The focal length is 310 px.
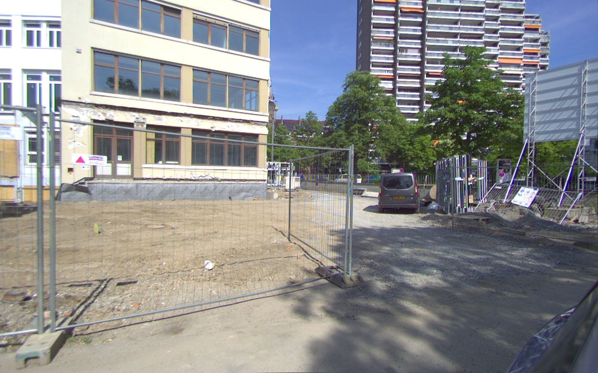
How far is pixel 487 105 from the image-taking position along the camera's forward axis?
2293 cm

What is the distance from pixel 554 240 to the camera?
7713 millimetres

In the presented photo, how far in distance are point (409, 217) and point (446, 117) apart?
13993 millimetres

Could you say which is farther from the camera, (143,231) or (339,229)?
(339,229)

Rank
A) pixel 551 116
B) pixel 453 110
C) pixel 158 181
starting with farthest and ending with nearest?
1. pixel 453 110
2. pixel 158 181
3. pixel 551 116

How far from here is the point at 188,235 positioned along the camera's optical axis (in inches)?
293

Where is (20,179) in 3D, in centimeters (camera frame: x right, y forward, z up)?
(-2079, 2343, 27)

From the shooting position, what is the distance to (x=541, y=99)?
15725mm

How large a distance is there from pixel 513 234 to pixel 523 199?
7.13m

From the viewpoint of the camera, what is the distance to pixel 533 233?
27.1 feet

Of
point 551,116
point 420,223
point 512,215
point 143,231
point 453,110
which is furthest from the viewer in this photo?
point 453,110

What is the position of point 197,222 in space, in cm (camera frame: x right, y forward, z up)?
(-307, 974, -118)

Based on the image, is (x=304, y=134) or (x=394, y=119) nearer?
(x=394, y=119)

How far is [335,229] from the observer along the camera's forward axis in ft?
31.4

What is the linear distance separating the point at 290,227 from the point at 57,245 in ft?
18.8

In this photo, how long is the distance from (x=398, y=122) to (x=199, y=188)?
2234 centimetres

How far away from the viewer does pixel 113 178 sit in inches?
777

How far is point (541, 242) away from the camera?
762 centimetres

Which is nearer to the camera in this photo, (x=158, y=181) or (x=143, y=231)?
(x=143, y=231)

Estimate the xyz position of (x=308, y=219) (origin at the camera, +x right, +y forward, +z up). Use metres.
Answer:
(0.49, 11.40, -1.30)

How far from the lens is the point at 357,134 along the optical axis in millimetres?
31966

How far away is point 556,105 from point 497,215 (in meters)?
8.22

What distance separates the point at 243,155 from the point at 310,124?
70.6ft
